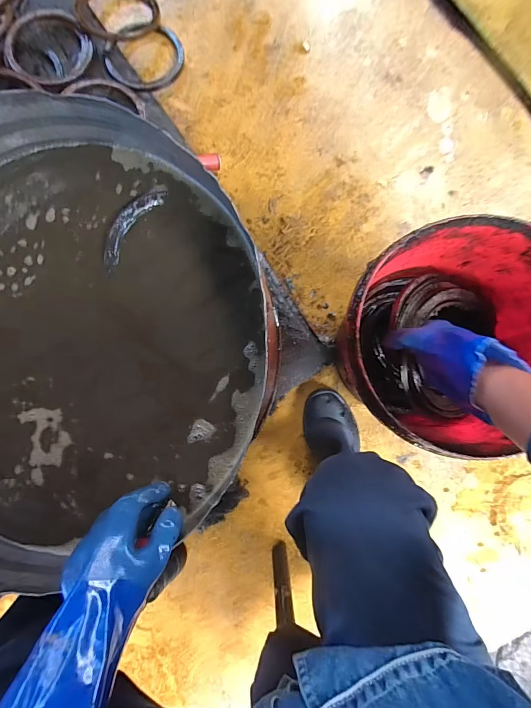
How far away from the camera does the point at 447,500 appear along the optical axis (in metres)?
0.723

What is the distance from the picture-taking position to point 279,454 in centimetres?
75.3

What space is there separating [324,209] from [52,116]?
52.6 centimetres

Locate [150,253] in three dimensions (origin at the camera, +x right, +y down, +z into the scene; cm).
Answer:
(-15.6, -13.7, 47.5)

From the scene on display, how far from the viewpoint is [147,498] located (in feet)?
1.382

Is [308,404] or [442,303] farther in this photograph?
[308,404]

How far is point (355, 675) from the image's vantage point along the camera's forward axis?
207mm

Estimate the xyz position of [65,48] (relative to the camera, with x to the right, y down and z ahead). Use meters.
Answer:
(-0.498, -0.760, 0.872)

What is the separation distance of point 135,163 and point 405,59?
0.721m

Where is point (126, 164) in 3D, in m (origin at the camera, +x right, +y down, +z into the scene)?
(-0.196, -0.266, 0.492)

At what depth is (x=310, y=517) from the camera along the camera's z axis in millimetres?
315

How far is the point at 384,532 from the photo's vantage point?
283 mm

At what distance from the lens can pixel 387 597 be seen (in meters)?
0.267

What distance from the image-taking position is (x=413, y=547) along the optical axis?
294 mm

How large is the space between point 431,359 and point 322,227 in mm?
443

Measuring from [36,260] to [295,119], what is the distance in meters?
0.658

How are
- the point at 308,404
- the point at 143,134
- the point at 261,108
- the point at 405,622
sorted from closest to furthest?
the point at 405,622 < the point at 143,134 < the point at 308,404 < the point at 261,108

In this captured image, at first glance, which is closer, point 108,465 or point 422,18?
point 108,465

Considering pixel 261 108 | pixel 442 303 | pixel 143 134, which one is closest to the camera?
pixel 143 134

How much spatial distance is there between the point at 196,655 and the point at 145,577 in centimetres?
59.1

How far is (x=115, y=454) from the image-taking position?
1.506ft

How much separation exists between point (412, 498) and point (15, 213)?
24.03 inches

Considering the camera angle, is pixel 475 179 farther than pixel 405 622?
Yes
